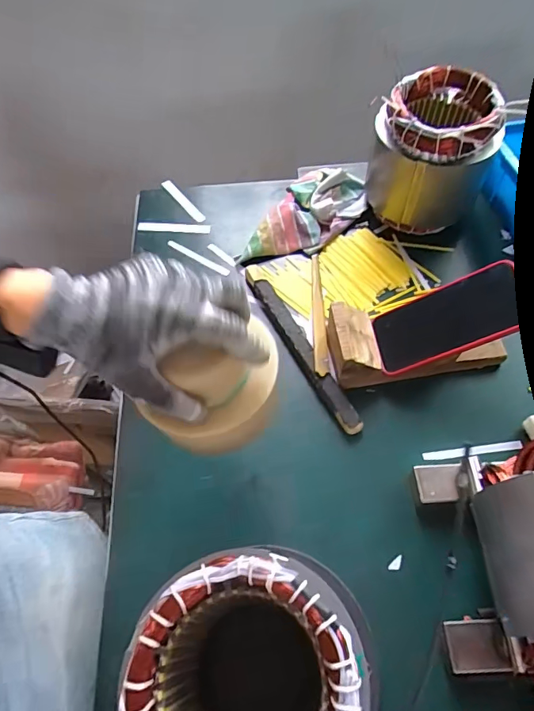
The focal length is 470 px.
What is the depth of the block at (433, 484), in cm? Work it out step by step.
Edges: (413, 471), (459, 471)
Real size: about 4.7 cm
Apparent size = 459 - 413 = 46 px
Depth = focal length * real size / apparent size = 470 * 4.7 / 46 = 48.0 cm
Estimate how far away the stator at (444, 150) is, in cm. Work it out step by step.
Edges: (432, 66), (432, 233)
Real size: about 22.9 cm
Apparent size = 233 - 66 = 167 px
Depth = focal length * real size / apparent size = 470 * 22.9 / 167 = 64.4 cm
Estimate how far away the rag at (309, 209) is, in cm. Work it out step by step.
Edges: (241, 264), (357, 176)
Real size: about 21.0 cm
Apparent size = sqrt((357 - 241)^2 + (264 - 176)^2) = 146 px
Depth = focal length * real size / apparent size = 470 * 21.0 / 146 = 67.6 cm
